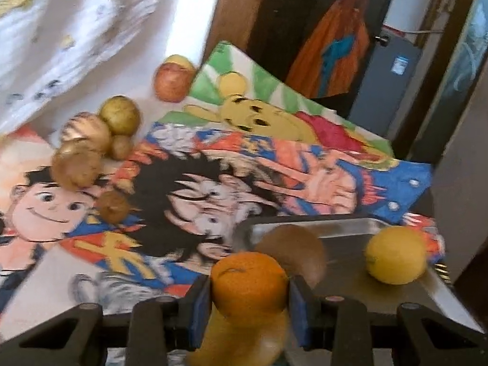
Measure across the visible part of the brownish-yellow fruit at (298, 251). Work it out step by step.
True size ≈ 5.1 cm
Endpoints: (270, 231), (325, 271)
Apparent size = √((325 - 270)² + (271 - 231)²) = 68 px
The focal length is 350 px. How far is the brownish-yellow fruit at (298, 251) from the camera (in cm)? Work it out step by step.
Depth = focal length × true size / apparent size = 350 × 5.1 / 68 = 26.2 cm
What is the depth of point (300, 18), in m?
0.79
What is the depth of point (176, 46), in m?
0.59
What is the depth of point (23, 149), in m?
0.30
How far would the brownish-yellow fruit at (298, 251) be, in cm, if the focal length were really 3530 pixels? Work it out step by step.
Depth = focal length × true size / apparent size = 3530 × 5.1 / 68 = 264.8 cm
